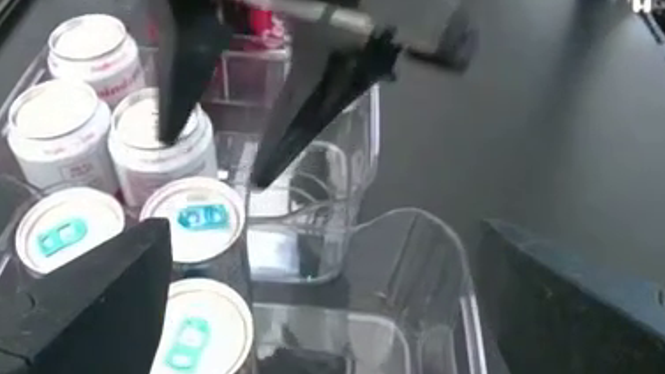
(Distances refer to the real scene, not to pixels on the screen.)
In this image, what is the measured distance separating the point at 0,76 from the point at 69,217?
38.1 centimetres

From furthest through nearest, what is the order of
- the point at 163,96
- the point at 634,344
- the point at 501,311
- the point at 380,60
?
the point at 163,96 > the point at 380,60 > the point at 501,311 > the point at 634,344

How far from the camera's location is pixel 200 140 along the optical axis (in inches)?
13.38

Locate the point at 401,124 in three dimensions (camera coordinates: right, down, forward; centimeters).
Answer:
(6.2, -5.8, 53.0)

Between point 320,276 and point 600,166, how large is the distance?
262 mm

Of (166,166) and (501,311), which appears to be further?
(166,166)

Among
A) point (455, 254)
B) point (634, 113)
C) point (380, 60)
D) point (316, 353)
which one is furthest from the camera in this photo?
point (634, 113)

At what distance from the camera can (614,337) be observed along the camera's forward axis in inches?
2.95

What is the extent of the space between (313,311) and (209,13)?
21.9 cm

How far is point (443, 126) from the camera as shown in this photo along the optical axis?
0.531 meters

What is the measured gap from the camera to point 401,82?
1.869ft

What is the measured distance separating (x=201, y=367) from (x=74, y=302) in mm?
173

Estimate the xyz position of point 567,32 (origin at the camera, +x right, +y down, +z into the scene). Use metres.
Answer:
(0.254, -0.169, 0.638)

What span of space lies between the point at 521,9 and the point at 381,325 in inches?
17.34

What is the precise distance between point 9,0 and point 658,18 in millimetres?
853

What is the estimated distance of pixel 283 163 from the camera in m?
0.249

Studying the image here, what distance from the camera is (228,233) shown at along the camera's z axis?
27.5 centimetres

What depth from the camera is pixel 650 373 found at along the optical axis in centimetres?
7.0

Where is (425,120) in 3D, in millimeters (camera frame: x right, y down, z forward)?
(85, -62, 535)

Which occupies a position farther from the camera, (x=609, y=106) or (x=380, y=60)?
(x=609, y=106)

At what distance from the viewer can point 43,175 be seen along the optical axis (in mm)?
339

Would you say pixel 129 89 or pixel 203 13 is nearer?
pixel 203 13

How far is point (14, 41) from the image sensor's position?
59.7cm
